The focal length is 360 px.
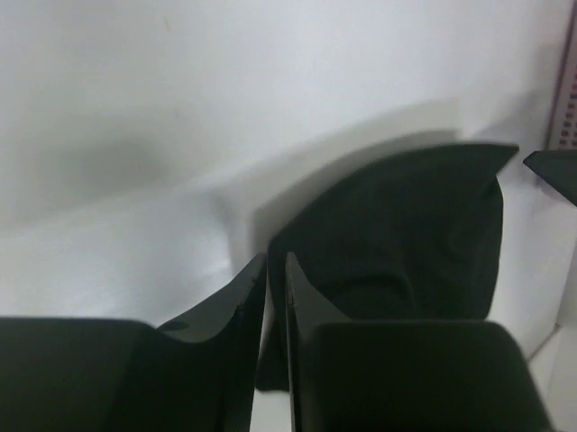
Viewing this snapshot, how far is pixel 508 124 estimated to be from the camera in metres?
0.368

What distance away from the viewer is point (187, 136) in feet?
0.568

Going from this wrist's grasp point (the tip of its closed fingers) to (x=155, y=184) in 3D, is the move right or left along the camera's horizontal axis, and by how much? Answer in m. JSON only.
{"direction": "left", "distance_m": 0.058}

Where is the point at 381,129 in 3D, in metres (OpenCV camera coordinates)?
(0.067, -0.065, 0.254)

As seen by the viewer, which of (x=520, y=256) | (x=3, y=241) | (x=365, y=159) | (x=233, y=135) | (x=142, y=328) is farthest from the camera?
(x=520, y=256)

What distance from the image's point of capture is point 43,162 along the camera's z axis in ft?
0.464

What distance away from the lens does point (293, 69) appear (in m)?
0.198

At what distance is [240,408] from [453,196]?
23.9cm

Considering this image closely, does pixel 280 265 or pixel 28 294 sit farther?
pixel 280 265

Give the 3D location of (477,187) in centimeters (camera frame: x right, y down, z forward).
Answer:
(14.7, -2.5, 27.5)

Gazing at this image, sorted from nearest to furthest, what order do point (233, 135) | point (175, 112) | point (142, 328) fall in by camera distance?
1. point (142, 328)
2. point (175, 112)
3. point (233, 135)

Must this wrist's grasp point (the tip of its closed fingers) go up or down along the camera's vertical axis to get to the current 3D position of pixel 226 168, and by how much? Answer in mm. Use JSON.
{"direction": "up", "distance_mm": 44}

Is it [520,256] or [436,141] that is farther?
[520,256]

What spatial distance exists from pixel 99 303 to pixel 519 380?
0.180 m

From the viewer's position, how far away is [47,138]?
0.458ft

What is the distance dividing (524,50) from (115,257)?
0.409m

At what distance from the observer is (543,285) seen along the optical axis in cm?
59.8

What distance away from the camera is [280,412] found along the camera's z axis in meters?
0.272

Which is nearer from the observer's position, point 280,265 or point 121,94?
point 121,94

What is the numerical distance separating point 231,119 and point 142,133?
4.5cm

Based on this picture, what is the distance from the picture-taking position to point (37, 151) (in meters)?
0.139

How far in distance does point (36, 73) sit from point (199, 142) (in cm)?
7.0

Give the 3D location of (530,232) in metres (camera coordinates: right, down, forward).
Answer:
(0.341, 0.019, 0.494)

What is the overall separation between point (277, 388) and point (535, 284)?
1.724 feet

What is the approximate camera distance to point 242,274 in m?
0.121

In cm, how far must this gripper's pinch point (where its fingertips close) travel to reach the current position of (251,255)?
6.8

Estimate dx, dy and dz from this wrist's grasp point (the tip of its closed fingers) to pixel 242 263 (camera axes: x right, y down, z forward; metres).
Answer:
(-0.022, 0.010, 0.063)
